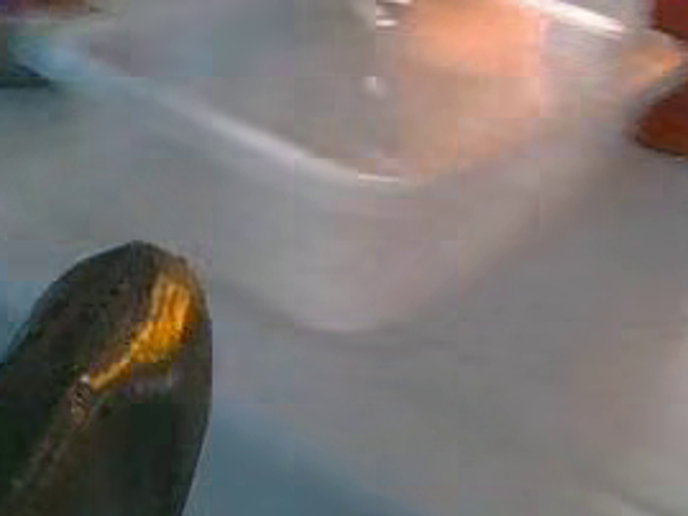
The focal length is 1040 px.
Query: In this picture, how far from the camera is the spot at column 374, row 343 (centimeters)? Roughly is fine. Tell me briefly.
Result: Close to 24cm.
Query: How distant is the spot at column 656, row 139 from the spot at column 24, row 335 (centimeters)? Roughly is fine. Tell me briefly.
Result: It's about 32cm.
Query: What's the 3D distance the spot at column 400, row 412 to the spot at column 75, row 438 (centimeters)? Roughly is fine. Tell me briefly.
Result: Close to 15cm.
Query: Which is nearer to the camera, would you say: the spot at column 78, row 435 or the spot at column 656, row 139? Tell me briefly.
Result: Going with the spot at column 78, row 435.
